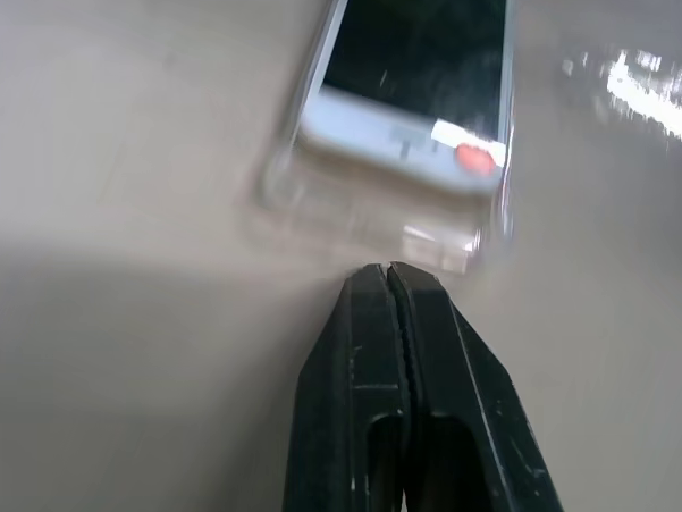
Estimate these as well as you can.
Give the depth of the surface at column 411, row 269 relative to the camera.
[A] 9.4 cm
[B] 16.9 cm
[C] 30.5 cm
[A] 9.4 cm
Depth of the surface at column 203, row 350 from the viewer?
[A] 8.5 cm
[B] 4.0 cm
[A] 8.5 cm
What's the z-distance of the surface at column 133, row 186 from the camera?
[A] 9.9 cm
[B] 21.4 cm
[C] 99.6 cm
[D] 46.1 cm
[A] 9.9 cm
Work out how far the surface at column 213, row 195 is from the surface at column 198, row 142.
1.6 cm
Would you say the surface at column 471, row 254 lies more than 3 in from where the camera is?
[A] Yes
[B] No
[A] Yes
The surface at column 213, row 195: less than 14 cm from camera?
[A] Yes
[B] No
[A] Yes
